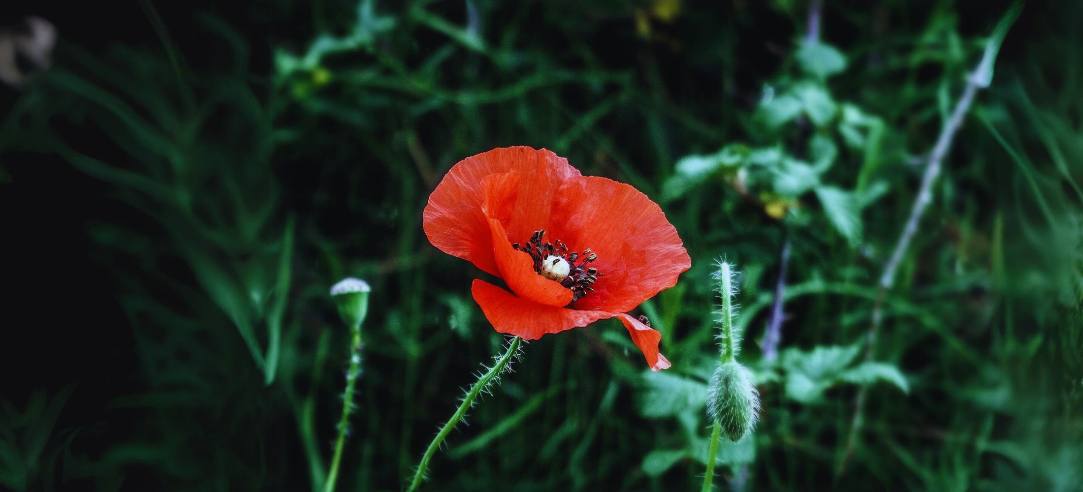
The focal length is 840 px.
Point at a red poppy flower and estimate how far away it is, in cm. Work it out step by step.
Pixel: (555, 244)
Opposite edges: (433, 190), (667, 288)
Size in pixels = sqrt((667 - 433)^2 + (288 - 190)^2) = 254 px
Actual size ≈ 6.9 cm
Depth = focal length * actual size / size in pixels = 840 * 6.9 / 254 = 22.8 cm
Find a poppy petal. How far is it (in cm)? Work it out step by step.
Pixel: (467, 198)
Opposite edges: (429, 238), (566, 159)
Size in pixels = sqrt((566 - 429)^2 + (238 - 159)^2) = 158 px
Actual size ≈ 4.2 cm
Depth = focal length * actual size / size in pixels = 840 * 4.2 / 158 = 22.3 cm
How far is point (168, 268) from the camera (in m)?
0.30
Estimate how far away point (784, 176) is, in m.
0.31
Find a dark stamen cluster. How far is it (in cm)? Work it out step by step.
Pixel: (573, 260)
Opposite edges: (516, 242), (593, 282)
Size in pixels = sqrt((593 - 516)^2 + (282 - 242)^2) = 87 px
Actual size ≈ 2.5 cm
Depth = focal length * actual size / size in pixels = 840 * 2.5 / 87 = 24.1 cm
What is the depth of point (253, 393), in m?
0.31
